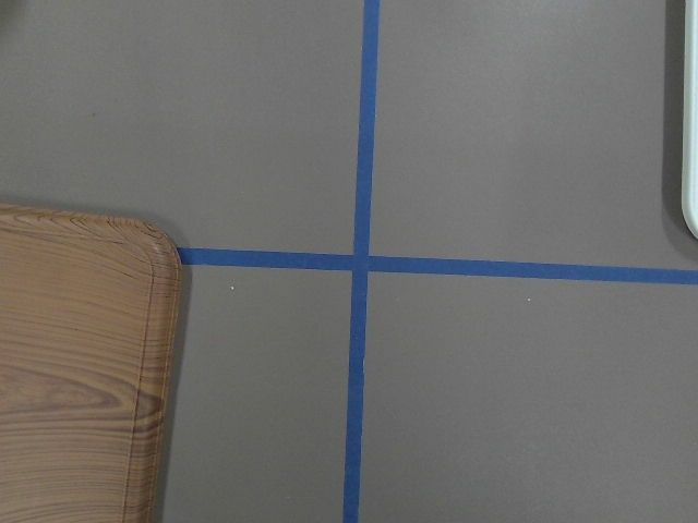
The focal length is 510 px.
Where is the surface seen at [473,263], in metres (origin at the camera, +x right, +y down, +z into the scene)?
(0.080, -0.001, 0.328)

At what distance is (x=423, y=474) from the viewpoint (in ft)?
1.051

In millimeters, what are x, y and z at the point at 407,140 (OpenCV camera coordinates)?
(37, -80, 325)

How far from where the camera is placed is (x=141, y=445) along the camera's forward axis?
0.292 meters

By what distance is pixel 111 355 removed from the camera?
28.8 cm

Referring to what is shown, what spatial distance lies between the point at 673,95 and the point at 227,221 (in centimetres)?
31.3

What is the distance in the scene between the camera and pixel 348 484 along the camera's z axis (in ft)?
1.030

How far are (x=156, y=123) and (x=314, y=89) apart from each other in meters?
0.098

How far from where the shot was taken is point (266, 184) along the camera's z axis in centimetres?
31.3

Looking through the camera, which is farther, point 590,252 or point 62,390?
point 590,252

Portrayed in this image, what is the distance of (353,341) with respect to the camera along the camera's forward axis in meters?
0.317

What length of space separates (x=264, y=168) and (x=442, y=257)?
4.94 inches

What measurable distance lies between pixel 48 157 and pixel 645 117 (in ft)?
1.257

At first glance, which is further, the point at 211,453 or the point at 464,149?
the point at 464,149

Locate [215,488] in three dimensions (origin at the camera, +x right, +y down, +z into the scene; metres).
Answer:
(-0.080, 0.135, 0.304)

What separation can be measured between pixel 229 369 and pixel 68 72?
0.201 m

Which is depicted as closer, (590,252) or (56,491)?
(56,491)

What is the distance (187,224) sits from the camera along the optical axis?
1.004ft

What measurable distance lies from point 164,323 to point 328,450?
126 mm

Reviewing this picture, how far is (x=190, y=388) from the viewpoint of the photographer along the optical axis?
0.997 ft

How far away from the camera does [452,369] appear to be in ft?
1.065
